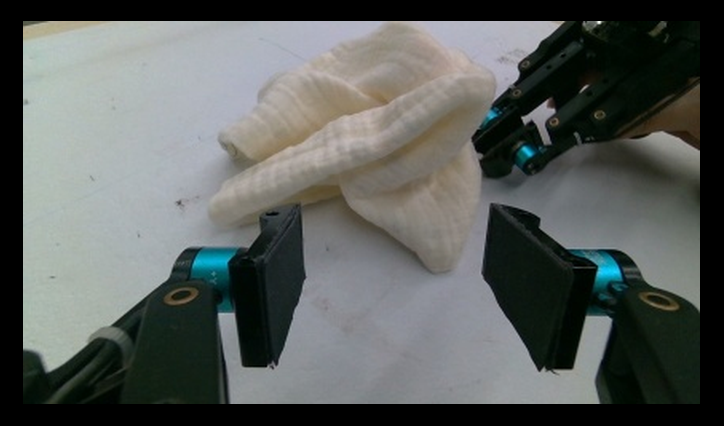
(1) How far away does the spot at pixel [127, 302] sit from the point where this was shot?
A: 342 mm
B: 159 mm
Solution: B
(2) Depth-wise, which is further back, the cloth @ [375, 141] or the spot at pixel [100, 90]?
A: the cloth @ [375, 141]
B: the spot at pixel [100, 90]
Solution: B
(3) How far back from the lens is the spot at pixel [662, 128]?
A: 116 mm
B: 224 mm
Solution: B
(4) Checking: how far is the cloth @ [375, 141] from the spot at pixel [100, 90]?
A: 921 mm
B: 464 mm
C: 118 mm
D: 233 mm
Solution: D
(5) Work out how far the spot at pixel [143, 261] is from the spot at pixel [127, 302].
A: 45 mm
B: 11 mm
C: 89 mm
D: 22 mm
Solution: D
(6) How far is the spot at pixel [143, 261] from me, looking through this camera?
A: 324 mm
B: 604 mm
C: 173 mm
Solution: C
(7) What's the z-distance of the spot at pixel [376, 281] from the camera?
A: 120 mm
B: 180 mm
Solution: B
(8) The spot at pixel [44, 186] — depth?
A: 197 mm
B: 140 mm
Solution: A
